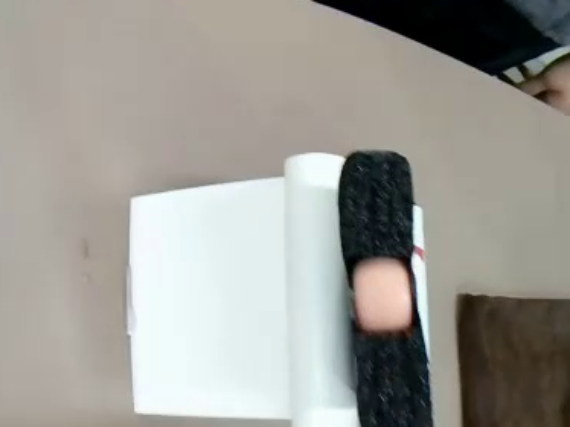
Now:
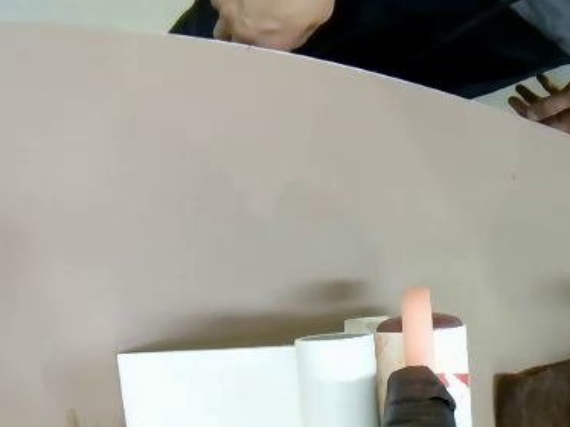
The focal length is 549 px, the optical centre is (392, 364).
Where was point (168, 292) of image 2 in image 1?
[179, 159]
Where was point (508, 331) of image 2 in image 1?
[474, 256]
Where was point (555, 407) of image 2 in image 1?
[519, 335]
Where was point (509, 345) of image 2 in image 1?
[476, 269]
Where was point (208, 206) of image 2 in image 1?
[219, 99]
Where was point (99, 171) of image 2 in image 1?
[135, 59]
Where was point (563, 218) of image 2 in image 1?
[530, 170]
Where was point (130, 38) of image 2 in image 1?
out of view
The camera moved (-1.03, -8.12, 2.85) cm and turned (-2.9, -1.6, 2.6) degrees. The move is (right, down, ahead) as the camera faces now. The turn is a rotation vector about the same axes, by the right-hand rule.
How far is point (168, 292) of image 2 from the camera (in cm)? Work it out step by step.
Match in image 1: (179, 159)
Lens distortion: too large to triangulate
Depth by eye ~ 22.4 cm
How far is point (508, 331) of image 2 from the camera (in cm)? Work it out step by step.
Match in image 1: (474, 256)
Lens distortion: small
Corrected for the turn = (474, 256) rotated by (2.9, 1.6, -2.6) degrees = (485, 222)
Disparity in y = 222 - 331 = -109 px
Pixels from centre = 222 - 364 = -142 px
Depth = (focal length * move down - pixels from centre * move ahead) / disparity = (549 * (-8.12) - (-142) * 2.85) / (-109) = (-4457.88 - (-404.7)) / (-109) = -4053.18 / (-109) = 37.2 cm
